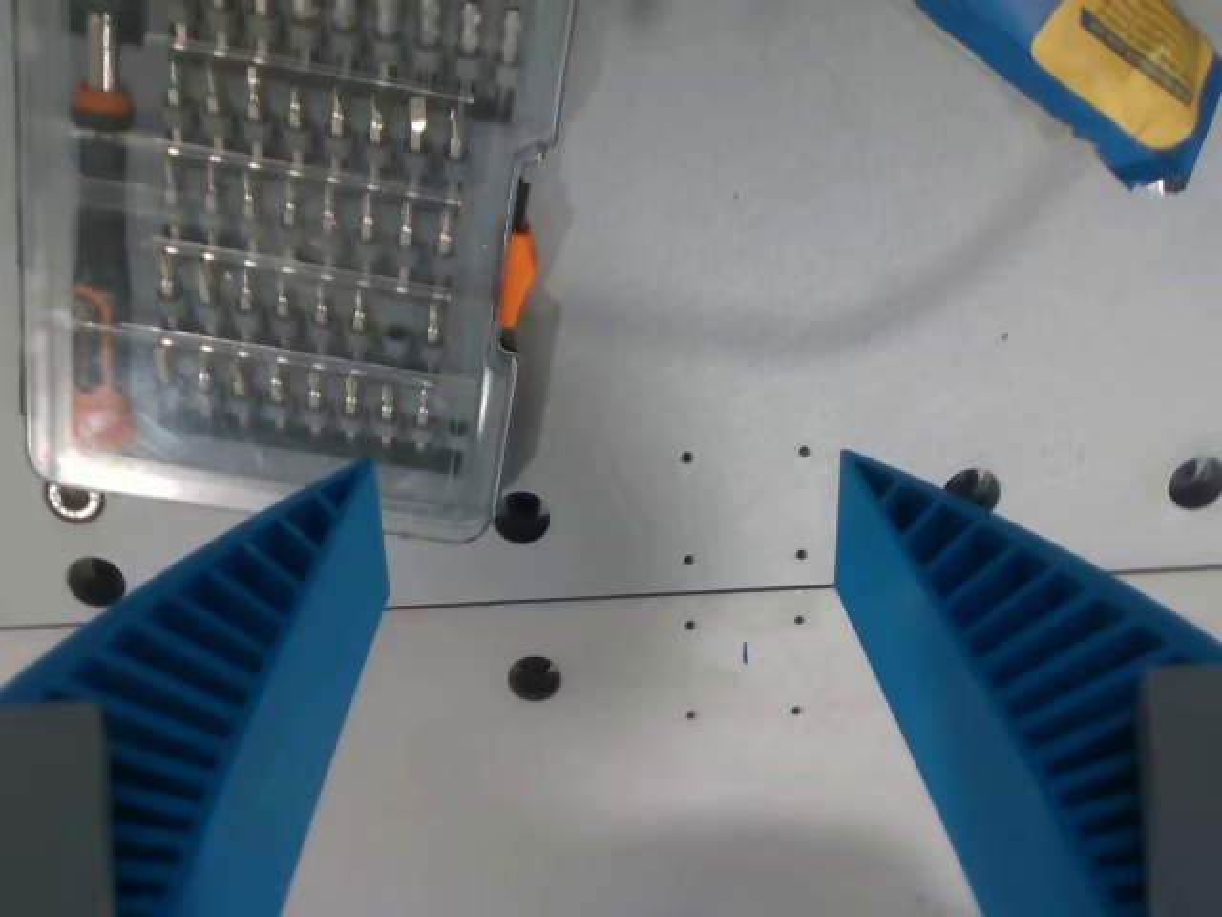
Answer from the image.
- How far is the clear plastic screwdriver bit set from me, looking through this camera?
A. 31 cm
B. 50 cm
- A
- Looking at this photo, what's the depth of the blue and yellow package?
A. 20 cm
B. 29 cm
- B
